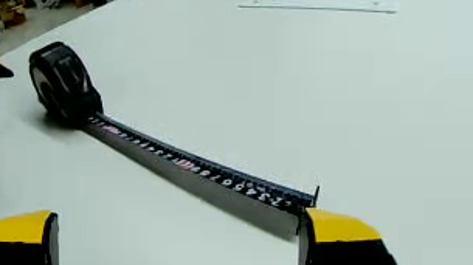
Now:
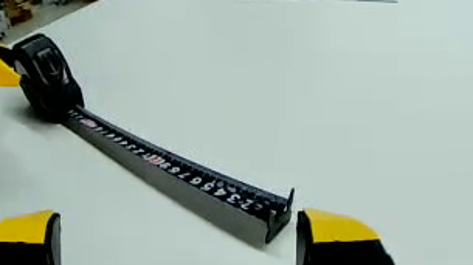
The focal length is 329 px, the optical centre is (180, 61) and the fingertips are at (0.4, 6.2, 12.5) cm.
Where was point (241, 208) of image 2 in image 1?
[272, 205]
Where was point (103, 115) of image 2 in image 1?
[123, 121]
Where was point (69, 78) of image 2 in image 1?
[88, 86]
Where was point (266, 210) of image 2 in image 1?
[295, 206]
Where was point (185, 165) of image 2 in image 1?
[214, 168]
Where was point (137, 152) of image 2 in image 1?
[165, 157]
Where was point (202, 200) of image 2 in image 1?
[232, 199]
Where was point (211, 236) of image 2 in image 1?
[244, 231]
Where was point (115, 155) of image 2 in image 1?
[142, 160]
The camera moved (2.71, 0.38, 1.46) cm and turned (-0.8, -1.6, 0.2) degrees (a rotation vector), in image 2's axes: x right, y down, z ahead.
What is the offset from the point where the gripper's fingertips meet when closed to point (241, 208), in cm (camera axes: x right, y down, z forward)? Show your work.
Match in image 1: (272, 205)
Lens distortion: too large to triangulate
Depth ~ 16.6 cm
Right of the camera ~ 3.4 cm
Down from the camera ~ 8.1 cm
From the fingertips = (right, down, depth) - fingertips = (3.4, 8.1, 16.6) - (0.4, 6.2, 12.5) = (3.0, 1.9, 4.1) cm
Is that point where the fingertips would close? no
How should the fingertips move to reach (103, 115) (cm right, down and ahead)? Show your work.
Match in image 1: (123, 121)
Lens distortion: small
Corrected for the turn = (123, 121) rotated by (0.8, 1.6, -0.2) degrees = (133, 116)
Parallax in x = 133 - 103 = 30 px
Pixels from centre = 133 - 180 = -47 px
Depth = (focal length * move right - pixels from centre * move ahead) / parallax = (329 * 2.71 - (-47) * 1.46) / 30 = (891.59 - (-68.62)) / 30 = 960.21 / 30 = 32.0 cm
Right of the camera ~ -7.7 cm
Down from the camera ~ 5.4 cm
From the fingertips = (right, down, depth) - fingertips = (-7.7, 5.4, 32.0) - (0.4, 6.2, 12.5) = (-8.1, -0.8, 19.5) cm
Is that point where the fingertips would close? no
